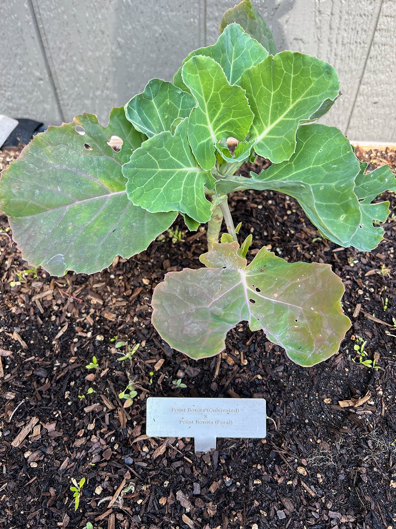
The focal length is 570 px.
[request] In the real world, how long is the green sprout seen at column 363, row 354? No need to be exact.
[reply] ~30 mm.
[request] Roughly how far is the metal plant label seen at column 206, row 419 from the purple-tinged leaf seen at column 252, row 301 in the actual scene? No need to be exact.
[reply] ~99 mm.
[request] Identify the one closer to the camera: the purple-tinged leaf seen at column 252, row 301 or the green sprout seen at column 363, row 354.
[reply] The purple-tinged leaf.
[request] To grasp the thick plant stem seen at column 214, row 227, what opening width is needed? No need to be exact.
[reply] ~11 mm.
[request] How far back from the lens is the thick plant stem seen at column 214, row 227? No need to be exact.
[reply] ~475 mm.
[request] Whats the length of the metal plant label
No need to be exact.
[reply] ~91 mm.
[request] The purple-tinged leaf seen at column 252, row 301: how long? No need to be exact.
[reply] ~131 mm.
